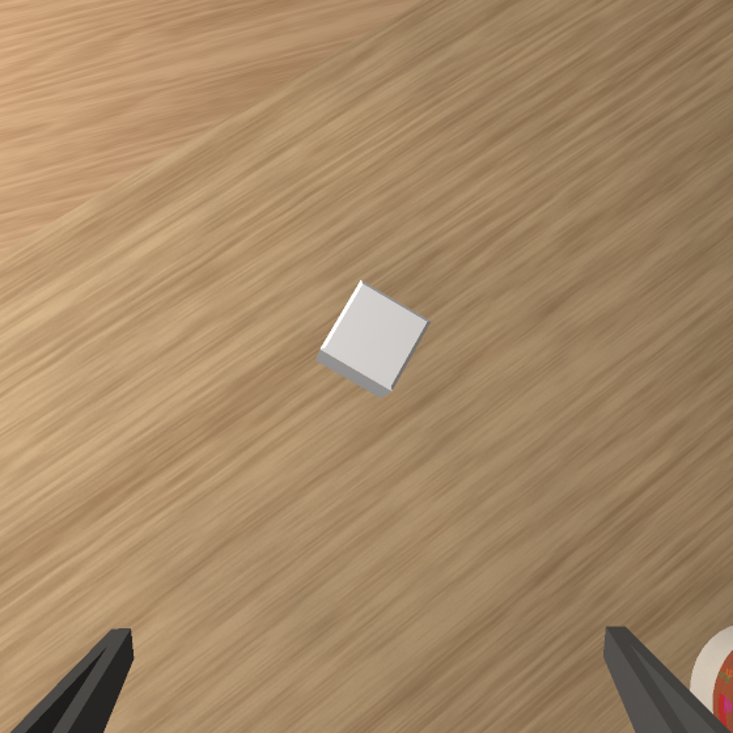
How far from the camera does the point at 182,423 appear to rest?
0.273m

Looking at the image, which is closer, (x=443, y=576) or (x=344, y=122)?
(x=443, y=576)

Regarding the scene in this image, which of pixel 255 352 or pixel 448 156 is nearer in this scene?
pixel 255 352

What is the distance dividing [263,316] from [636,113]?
0.184 metres

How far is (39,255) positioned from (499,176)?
0.606 feet

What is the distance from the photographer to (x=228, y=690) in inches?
10.34

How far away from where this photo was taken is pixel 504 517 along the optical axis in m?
0.284

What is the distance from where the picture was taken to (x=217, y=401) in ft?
0.906

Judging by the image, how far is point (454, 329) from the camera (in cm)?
29.2

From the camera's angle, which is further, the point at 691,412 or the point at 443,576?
the point at 691,412

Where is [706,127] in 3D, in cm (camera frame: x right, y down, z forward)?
(14.9, -10.5, 31.9)

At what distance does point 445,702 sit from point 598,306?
167mm

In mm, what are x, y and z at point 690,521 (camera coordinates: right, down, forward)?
(131, 62, 294)

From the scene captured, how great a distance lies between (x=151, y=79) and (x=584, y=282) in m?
0.194

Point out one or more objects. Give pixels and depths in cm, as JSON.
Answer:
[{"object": "block", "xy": [373, 340], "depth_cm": 25.7}]

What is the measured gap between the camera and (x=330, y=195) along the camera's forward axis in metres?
0.293

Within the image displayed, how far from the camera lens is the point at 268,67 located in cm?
29.8

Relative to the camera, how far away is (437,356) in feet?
0.950
